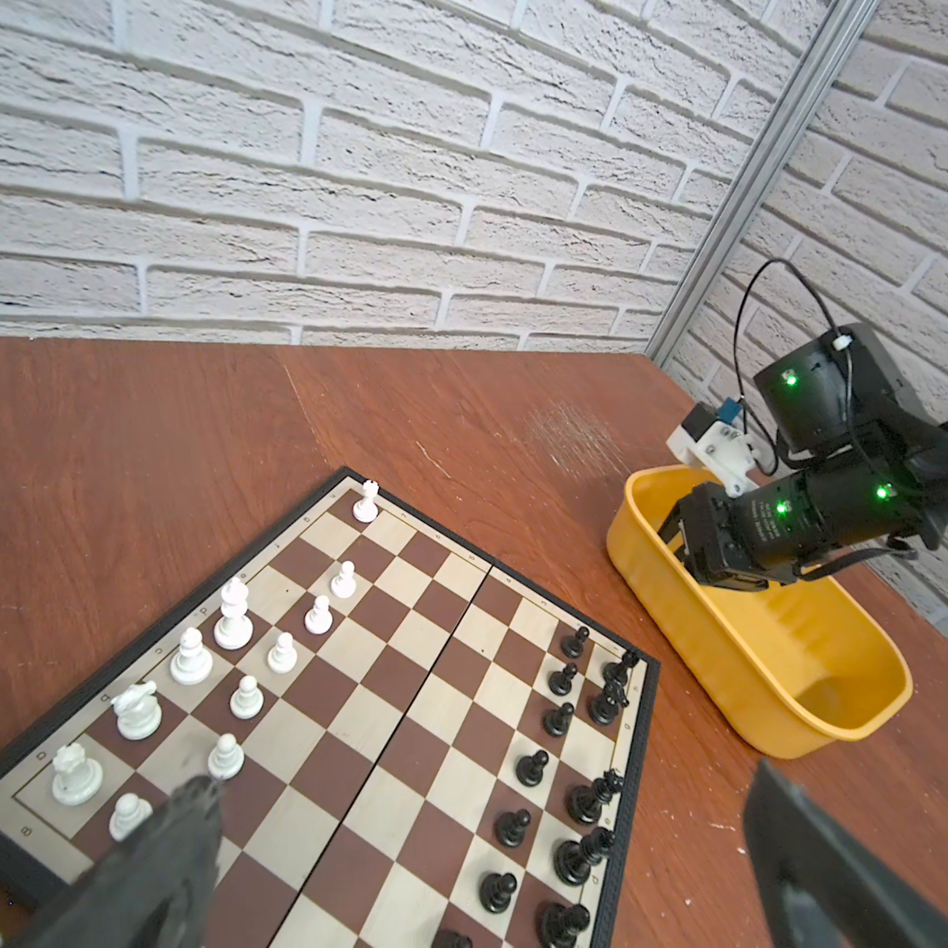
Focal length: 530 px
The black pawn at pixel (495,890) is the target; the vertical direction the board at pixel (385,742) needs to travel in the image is down.
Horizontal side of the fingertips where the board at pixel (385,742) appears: left
